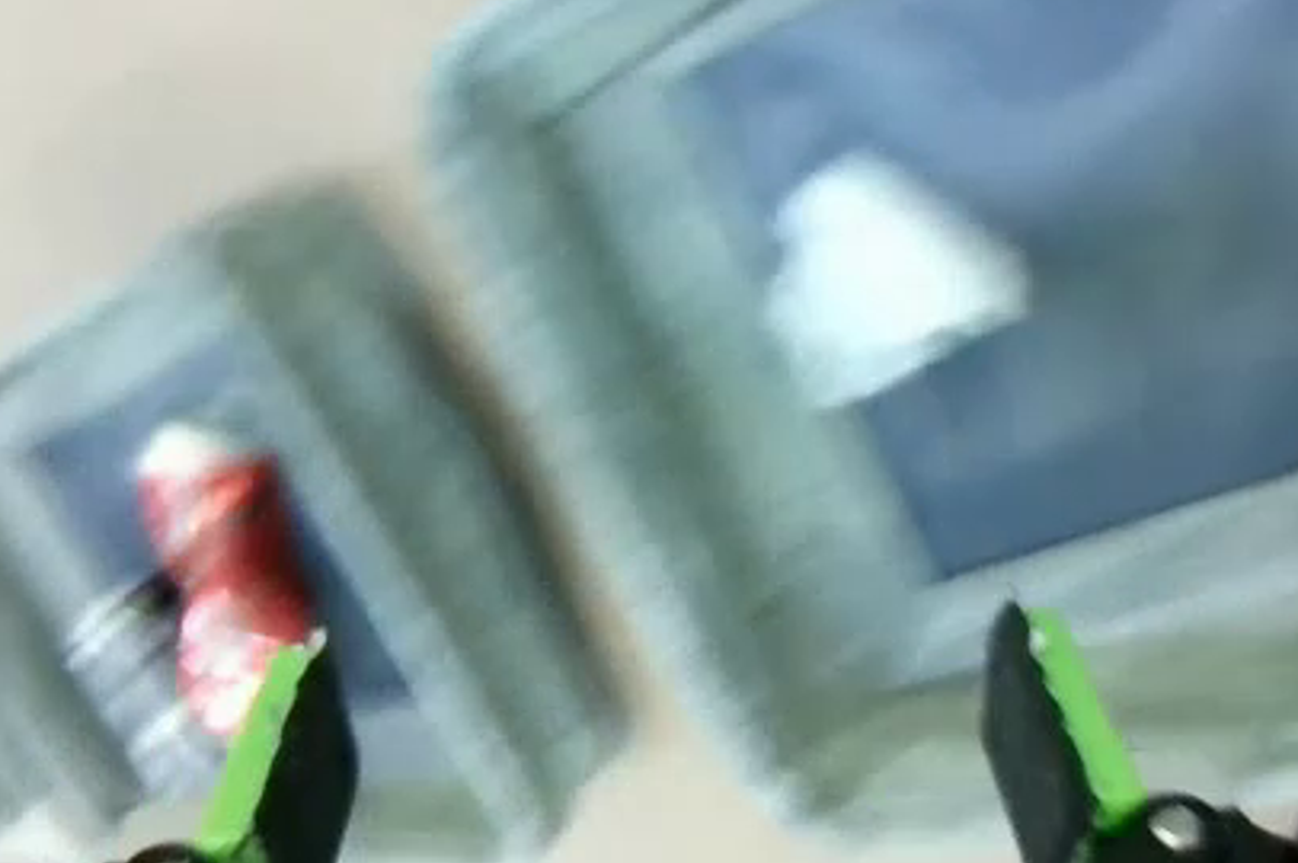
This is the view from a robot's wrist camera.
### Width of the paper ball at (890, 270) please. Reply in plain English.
From the image, the width of the paper ball at (890, 270) is estimated at 5.8 cm.

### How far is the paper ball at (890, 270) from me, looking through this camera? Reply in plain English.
The paper ball at (890, 270) has a depth from the camera of 28.5 cm.

